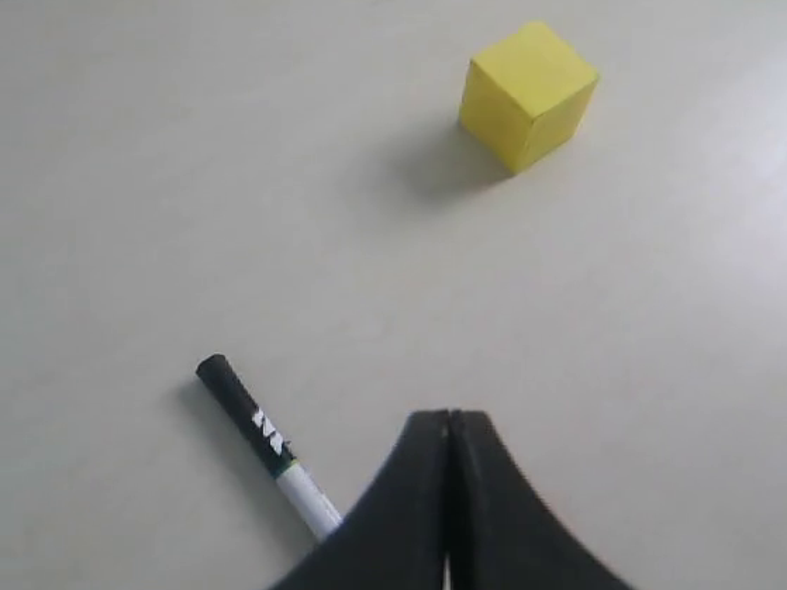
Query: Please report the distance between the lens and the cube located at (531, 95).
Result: 44.0 centimeters
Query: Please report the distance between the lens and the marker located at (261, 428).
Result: 37.0 centimeters
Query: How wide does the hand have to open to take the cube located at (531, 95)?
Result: 8.6 centimeters
